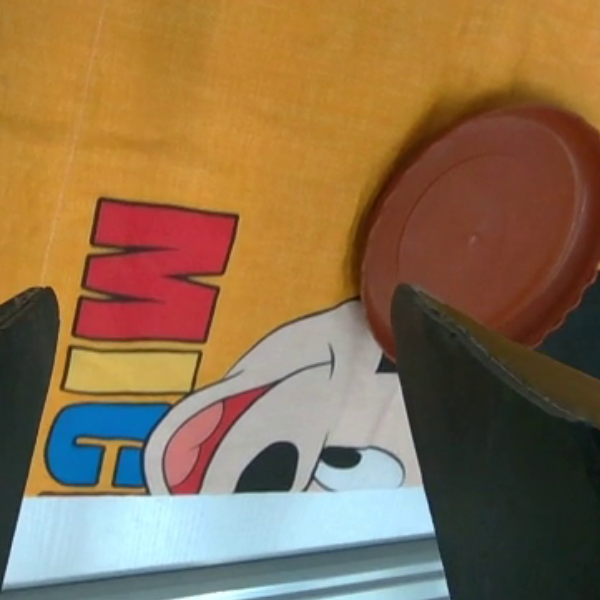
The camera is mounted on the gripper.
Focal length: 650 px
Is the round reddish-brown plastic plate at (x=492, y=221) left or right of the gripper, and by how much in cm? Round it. right: 16 centimetres
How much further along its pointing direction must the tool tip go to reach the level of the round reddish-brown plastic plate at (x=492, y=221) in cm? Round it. around 17 centimetres
